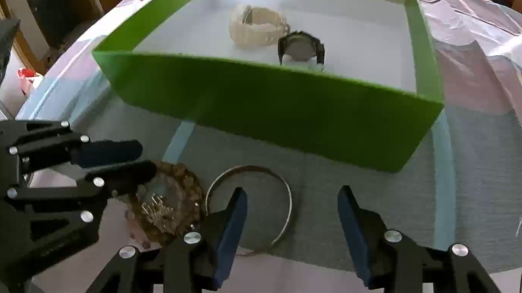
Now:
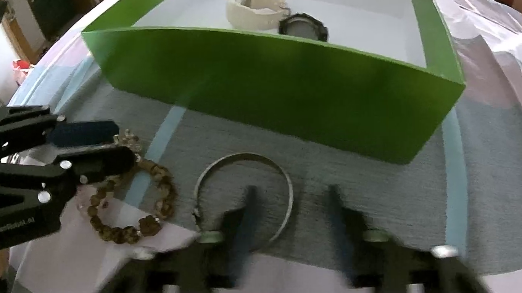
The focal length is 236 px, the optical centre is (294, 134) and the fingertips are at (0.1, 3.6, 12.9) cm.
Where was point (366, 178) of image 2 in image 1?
[359, 186]
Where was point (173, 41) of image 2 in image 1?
[180, 65]
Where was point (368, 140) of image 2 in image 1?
[360, 153]
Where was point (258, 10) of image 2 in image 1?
[259, 27]
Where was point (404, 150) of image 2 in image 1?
[394, 161]
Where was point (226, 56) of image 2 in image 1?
[230, 82]
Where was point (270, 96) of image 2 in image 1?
[271, 115]
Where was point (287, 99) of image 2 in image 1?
[287, 118]
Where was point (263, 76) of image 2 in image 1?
[264, 99]
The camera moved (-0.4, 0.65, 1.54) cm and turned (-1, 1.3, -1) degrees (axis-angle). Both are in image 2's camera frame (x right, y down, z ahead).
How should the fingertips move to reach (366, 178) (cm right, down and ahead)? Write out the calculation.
Same point in image 1: (359, 186)
Lens distortion: small
With the camera's turn undone = (359, 186) rotated by (1, -1.3, 1) degrees = (352, 182)
Shift in x = 352 - 366 = -14 px
Pixels from centre = 352 - 294 = 58 px
Depth = (focal length × move right - pixels from centre × move ahead) / shift = (236 × (-0.4) - 58 × 1.54) / (-14) = (-94.4 - 89.32) / (-14) = -183.72 / (-14) = 13.1 cm
Right of the camera ≈ 4.2 cm
Down from the camera ≈ 2.5 cm
From the fingertips = (right, down, depth) - fingertips = (4.2, 2.5, 13.1) - (0.1, 3.6, 12.9) = (4.1, -1.1, 0.2) cm
Between the fingers? maybe
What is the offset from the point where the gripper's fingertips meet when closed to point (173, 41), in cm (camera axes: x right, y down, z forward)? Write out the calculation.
Same point in image 1: (180, 65)
Lens distortion: too large to triangulate
Depth by eye ≈ 10.9 cm
Right of the camera ≈ -6.6 cm
Down from the camera ≈ -5.1 cm
From the fingertips = (right, down, depth) - fingertips = (-6.6, -5.1, 10.9) - (0.1, 3.6, 12.9) = (-6.7, -8.7, -2.0) cm
Between the fingers? no
